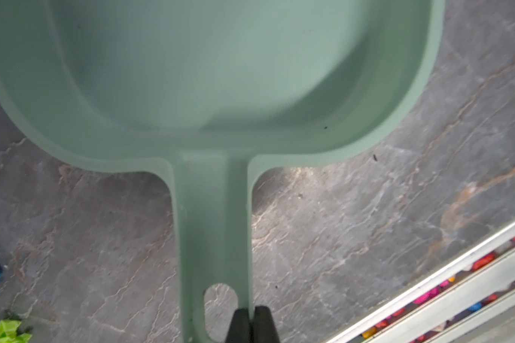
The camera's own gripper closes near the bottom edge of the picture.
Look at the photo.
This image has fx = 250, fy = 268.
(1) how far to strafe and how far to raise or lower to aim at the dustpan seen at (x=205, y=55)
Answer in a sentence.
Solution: Shift it 0.6 inches to the left and 3.3 inches up.
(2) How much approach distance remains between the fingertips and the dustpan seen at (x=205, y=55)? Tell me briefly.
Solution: Estimated 2.1 inches.
